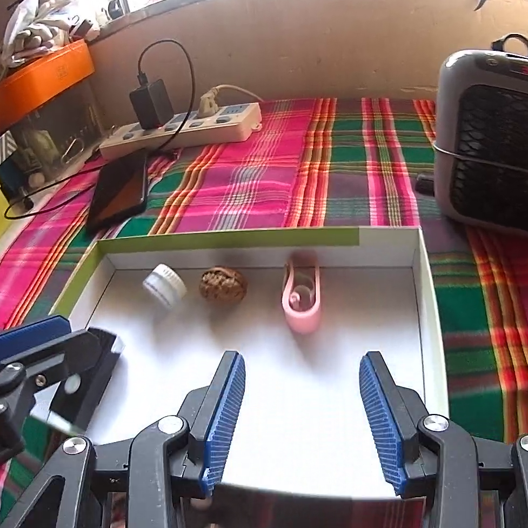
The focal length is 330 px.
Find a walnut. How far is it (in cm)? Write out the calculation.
Position in the image: (219, 283)
Edges: (200, 281), (246, 289)
Apparent span = √((246 − 200)² + (289 − 281)²) = 47 px
Actual span ≈ 2.9 cm
Depth = focal length × actual span / apparent span = 330 × 2.9 / 47 = 20.4 cm
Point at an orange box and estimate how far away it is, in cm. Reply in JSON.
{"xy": [45, 78], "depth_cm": 34.2}
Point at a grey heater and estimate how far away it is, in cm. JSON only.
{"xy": [516, 120], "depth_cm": 15.6}
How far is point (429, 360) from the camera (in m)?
0.16
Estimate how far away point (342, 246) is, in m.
0.21
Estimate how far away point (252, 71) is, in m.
0.46
